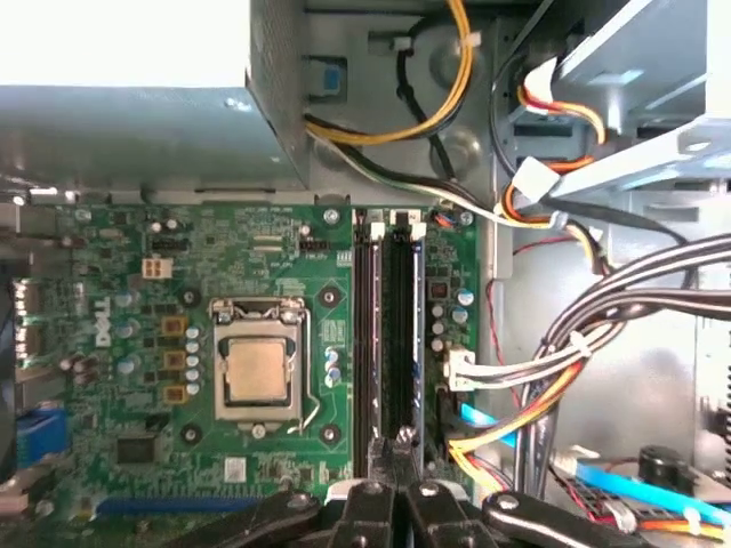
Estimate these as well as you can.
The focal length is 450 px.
Operator: To put a marker next to the CPU socket at (259, 333) on the side nearest the blue strip at (597, 478), should it go on the left or right of the CPU socket at (259, 333) in the photo?
1: right
2: left
Robot: 1
Operator: If the blue strip at (597, 478) and the CPU socket at (259, 333) exchange spots in this image, where does the blue strip at (597, 478) sit relative to the CPU socket at (259, 333), left or right?
1: right
2: left
Robot: 2
